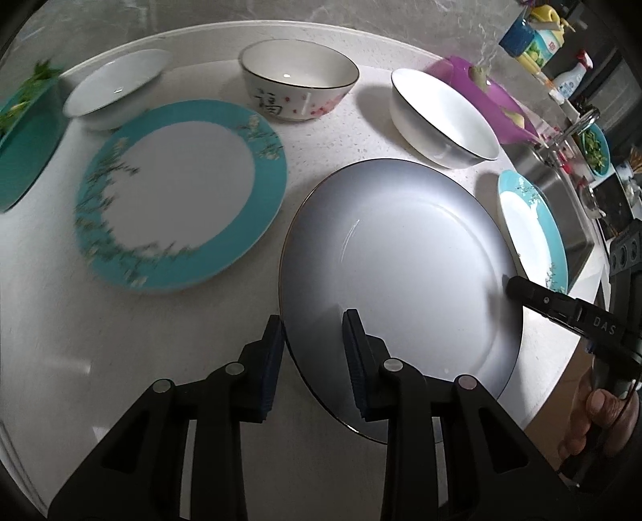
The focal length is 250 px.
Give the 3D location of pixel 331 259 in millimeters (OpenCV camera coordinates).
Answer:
(9, 1, 129)

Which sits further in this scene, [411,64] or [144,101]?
[411,64]

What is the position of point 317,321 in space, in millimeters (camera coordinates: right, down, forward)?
(2, 29, 110)

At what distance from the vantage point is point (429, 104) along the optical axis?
0.800 ft

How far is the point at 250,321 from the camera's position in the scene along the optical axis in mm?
133

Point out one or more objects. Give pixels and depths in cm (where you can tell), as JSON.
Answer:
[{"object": "teal blossom plate", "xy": [180, 200], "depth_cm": 14.4}, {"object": "teal tray", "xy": [24, 140]}, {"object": "red-blossom bowl", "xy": [297, 80]}, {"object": "sink", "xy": [562, 192]}, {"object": "grey plate", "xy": [401, 261], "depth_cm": 14.3}, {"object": "dark-rimmed white bowl", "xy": [441, 116], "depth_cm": 24.5}]

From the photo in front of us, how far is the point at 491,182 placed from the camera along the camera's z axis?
235mm

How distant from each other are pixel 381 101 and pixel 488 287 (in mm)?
224

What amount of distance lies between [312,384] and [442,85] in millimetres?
342

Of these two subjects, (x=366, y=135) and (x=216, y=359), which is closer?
(x=216, y=359)

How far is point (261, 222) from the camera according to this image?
0.479 feet

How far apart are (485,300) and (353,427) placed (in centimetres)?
12.9

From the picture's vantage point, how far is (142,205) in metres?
0.137

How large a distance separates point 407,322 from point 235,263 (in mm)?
106

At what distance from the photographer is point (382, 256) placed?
14.0 cm

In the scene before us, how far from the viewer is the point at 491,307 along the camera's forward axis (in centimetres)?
14.4

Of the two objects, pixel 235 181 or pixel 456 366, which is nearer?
pixel 456 366

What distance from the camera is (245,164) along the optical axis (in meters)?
0.162
